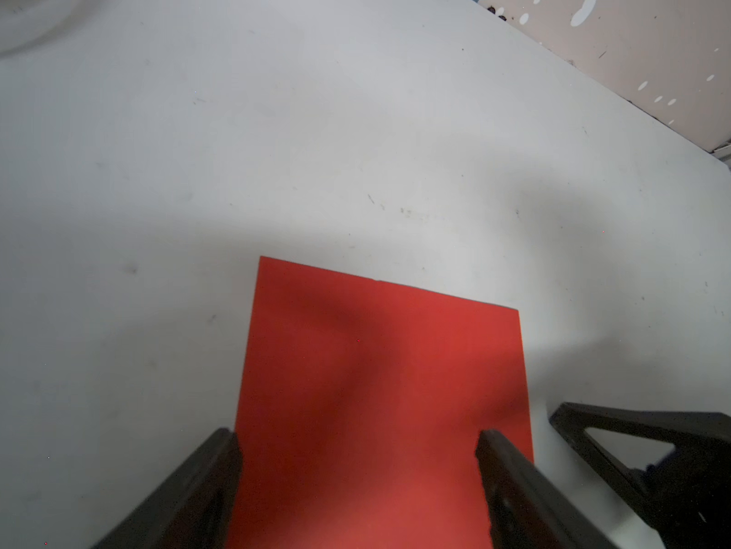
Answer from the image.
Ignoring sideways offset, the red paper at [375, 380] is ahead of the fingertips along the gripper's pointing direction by 27 millimetres.
